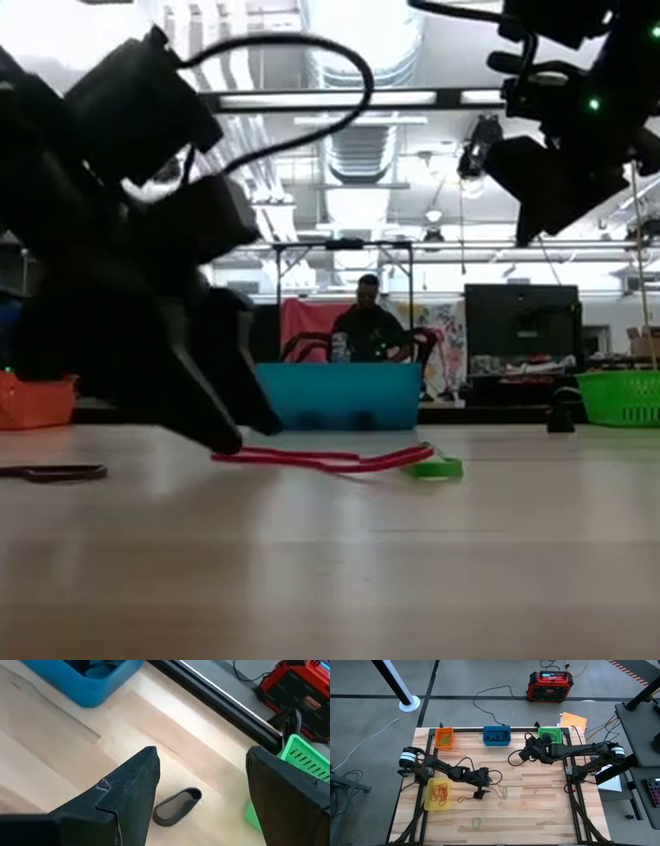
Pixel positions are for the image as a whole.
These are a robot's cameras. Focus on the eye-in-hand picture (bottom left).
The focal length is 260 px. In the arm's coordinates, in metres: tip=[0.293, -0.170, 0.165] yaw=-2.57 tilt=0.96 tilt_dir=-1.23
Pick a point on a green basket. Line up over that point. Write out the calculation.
Green basket: pixel (314, 762)
Going straight down, the gripper lands at: (136, 827)
Offset right in the picture ≈ 0.201 m
Offset up in the picture ≈ 0.076 m
Picture right, in the arm's axes = (cos(yaw), sin(yaw)) = (cos(-2.57), sin(-2.57)) = (-0.841, -0.541)
Picture up, in the arm's axes = (-sin(yaw), cos(yaw)) = (0.541, -0.841)
Move = offset right × picture right + offset up × picture up = 0.201 × (-0.841, -0.541) + 0.076 × (0.541, -0.841) = (-0.128, -0.173) m
New position = tip + move = (0.293, -0.170) + (-0.128, -0.173) = (0.165, -0.343) m
Length of the move = √((-0.128)² + (-0.173)²) = 0.215 m
Lined up already (within 0.02 m)? 0.215 ≥ 0.02, so no
